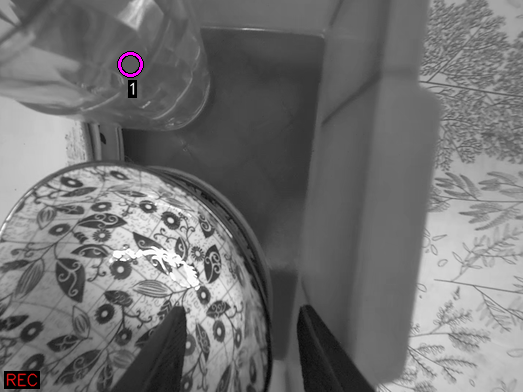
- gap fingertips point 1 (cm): 9.5
